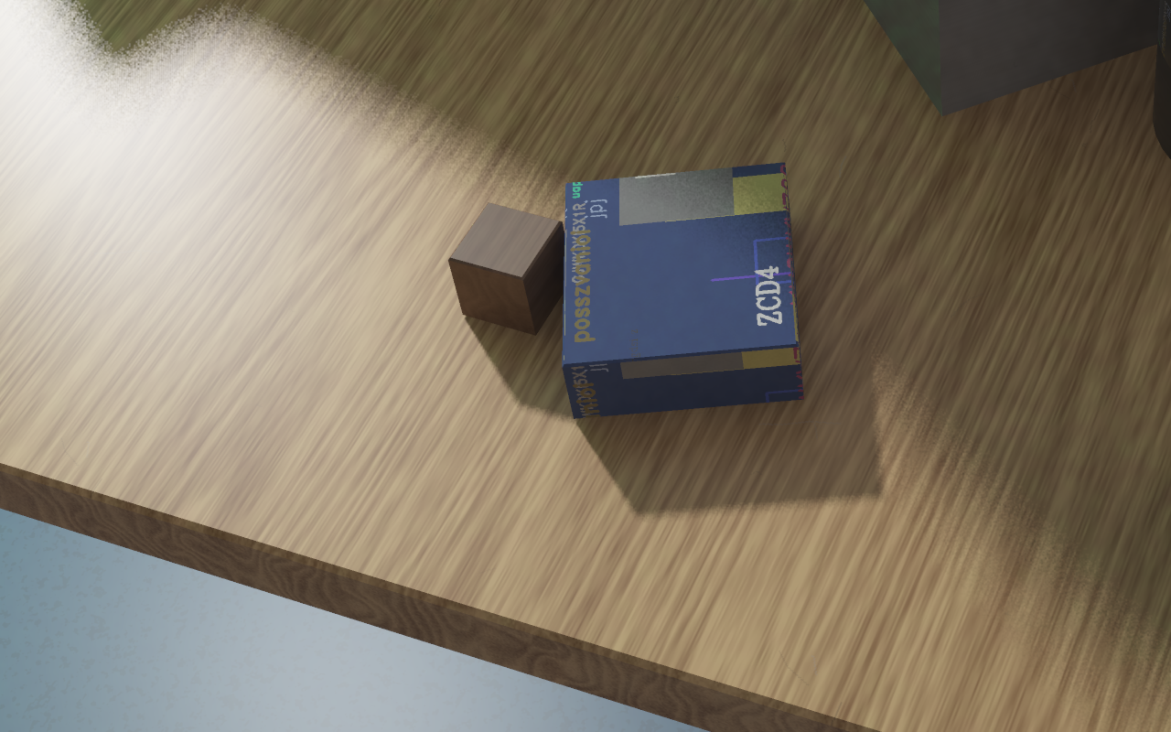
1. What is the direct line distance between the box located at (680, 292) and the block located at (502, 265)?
Approximately 0.063 m.
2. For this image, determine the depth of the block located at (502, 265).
That's 0.769 m.
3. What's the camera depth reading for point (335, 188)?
About 0.851 m from the camera.
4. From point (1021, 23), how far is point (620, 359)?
roughly 0.203 m
